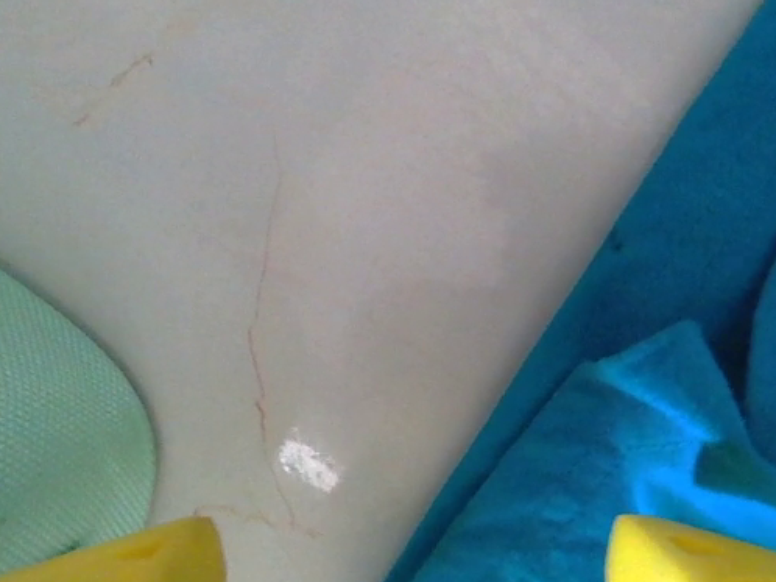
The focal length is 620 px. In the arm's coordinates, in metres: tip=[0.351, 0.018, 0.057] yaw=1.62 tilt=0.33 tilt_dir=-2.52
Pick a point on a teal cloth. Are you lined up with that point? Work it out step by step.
Teal cloth: at (709, 384)
Where the gripper would land: (447, 451)
Gap right in the picture: about 0.048 m
Gap up in the picture: about 0.021 m
Picture right, in the arm's axes = (cos(yaw), sin(yaw)) = (cos(1.62), sin(1.62)) = (-0.049, 0.999)
Picture up, in the arm's axes = (-sin(yaw), cos(yaw)) = (-0.999, -0.049)
Move = gap right * picture right + gap up * picture up = 0.048 * (-0.049, 0.999) + 0.021 * (-0.999, -0.049) = (-0.023, 0.047) m
Goal = tip + move = (0.351, 0.018) + (-0.023, 0.047) = (0.328, 0.065) m
Distance to move = sqrt((-0.023)^2 + 0.047^2) = 0.052 m
Lined up (within 0.02 m)? 0.052 >= 0.02, so no
